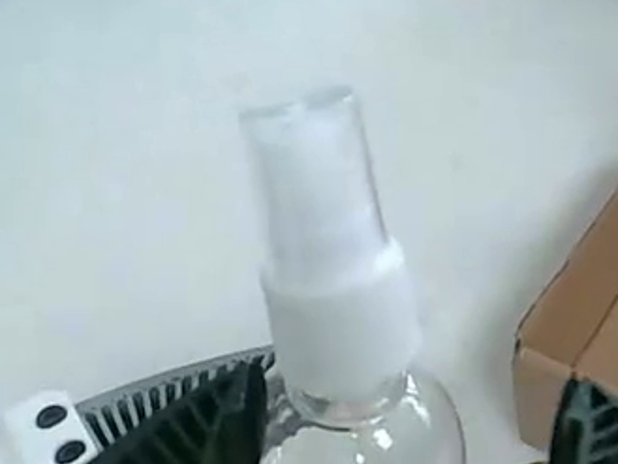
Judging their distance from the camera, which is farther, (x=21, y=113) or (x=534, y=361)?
(x=21, y=113)

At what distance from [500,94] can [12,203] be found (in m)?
0.261

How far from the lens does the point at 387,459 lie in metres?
0.144

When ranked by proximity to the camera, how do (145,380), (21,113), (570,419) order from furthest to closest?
(21,113) > (145,380) > (570,419)

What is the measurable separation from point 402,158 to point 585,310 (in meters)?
0.145

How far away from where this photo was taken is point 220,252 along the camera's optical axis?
39.5 centimetres

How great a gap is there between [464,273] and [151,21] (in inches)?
11.62

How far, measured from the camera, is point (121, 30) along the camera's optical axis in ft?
1.791

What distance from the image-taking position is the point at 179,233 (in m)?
0.410

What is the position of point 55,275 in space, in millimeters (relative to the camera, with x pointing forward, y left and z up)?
(410, 122, -21)

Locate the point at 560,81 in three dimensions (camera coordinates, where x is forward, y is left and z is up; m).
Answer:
(0.420, -0.124, 0.074)

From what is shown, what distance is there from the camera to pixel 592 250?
0.277 m

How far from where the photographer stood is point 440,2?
1.599 feet

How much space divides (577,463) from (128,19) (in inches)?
19.71

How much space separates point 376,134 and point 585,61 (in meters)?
0.110

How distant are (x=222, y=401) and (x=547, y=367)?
14.6cm

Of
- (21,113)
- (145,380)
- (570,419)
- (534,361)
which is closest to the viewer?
(570,419)

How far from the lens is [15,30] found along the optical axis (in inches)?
22.51

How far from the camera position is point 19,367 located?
0.375 metres

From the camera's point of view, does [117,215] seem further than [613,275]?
Yes

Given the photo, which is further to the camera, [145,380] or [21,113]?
[21,113]

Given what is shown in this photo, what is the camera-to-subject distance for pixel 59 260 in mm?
416

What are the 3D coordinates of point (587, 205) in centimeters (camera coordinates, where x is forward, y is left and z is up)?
(36.5, -12.0, 1.1)
